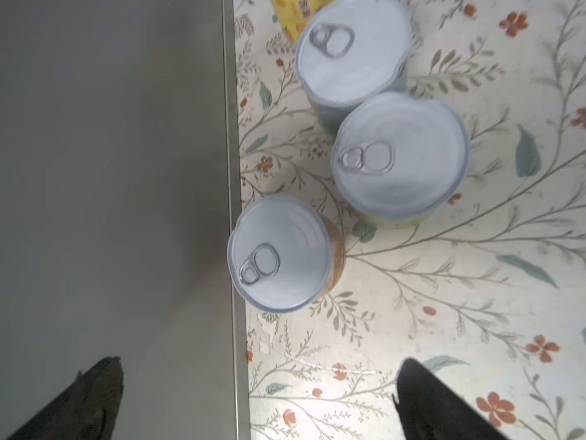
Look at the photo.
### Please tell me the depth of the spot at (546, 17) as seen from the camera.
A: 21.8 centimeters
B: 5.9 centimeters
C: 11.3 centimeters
A

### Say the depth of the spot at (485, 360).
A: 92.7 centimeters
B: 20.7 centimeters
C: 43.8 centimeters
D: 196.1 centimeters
B

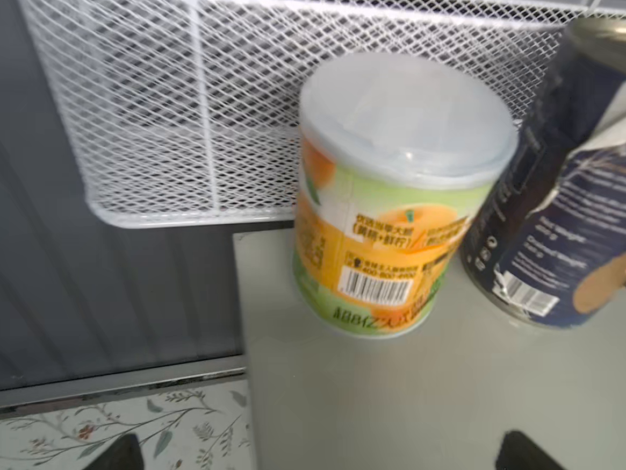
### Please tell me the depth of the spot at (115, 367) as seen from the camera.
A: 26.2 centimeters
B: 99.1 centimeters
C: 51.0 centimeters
C

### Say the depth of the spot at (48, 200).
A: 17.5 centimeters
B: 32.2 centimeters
B

